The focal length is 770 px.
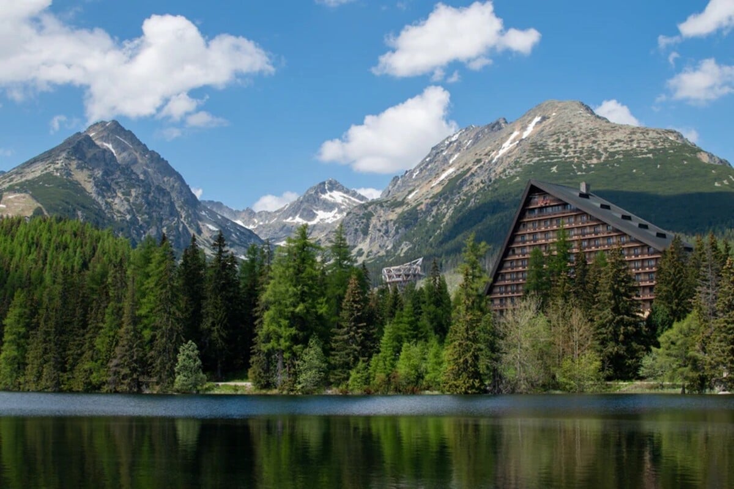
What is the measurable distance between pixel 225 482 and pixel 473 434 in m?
20.9

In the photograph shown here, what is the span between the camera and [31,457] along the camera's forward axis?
119ft

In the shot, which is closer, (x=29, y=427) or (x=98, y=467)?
(x=98, y=467)

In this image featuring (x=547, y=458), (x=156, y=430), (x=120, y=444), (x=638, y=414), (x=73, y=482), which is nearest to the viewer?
(x=73, y=482)

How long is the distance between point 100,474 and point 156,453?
704 centimetres

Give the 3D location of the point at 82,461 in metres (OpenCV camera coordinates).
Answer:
(-13.12, 10.01, 35.34)

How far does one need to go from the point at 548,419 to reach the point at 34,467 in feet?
119

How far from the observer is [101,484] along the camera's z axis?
95.5 ft

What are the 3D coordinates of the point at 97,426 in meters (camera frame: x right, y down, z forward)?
(-18.71, 12.68, 53.16)

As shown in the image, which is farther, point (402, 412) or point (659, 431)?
point (402, 412)

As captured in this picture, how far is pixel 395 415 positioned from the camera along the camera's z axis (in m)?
62.8

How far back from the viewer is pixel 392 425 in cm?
5362

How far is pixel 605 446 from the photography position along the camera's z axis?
40.2 metres

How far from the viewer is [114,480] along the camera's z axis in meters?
30.2

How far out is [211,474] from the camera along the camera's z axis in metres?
32.0

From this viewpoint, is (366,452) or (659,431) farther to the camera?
(659,431)

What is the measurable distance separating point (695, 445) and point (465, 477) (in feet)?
52.9

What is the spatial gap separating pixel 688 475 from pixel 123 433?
33.5 metres

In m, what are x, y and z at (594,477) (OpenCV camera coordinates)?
(9.10, 9.32, 30.64)

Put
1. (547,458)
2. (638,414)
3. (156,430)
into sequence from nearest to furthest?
(547,458) < (156,430) < (638,414)

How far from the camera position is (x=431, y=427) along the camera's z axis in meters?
52.2

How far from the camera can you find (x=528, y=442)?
4188cm

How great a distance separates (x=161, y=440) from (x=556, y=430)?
2436 cm
